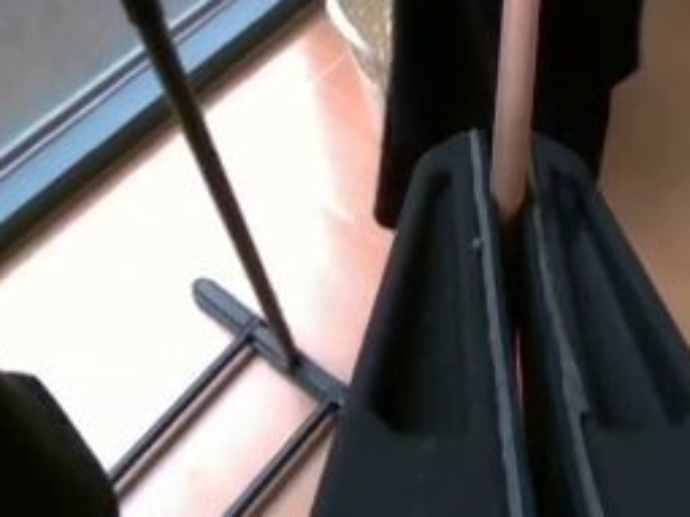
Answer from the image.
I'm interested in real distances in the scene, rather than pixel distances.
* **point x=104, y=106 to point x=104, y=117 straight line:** 0.02 meters
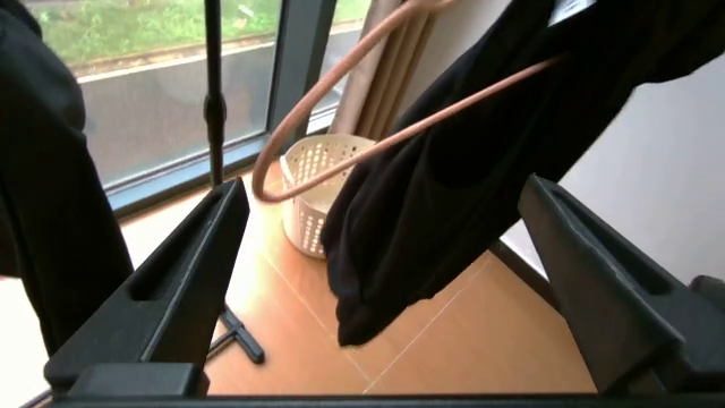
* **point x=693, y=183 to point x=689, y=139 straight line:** 0.13 meters
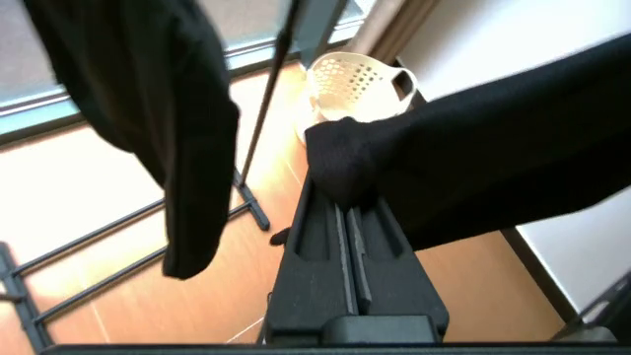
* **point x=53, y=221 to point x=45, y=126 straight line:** 0.35 meters
